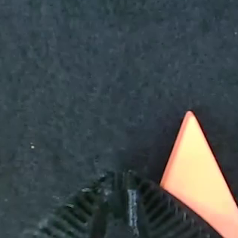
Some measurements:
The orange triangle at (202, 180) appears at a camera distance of 0.11m.
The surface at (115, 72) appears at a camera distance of 0.12m.
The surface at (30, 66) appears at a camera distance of 0.12m.
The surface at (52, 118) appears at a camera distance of 0.12m.
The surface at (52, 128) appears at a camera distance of 0.12m.
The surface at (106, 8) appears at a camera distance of 0.11m.
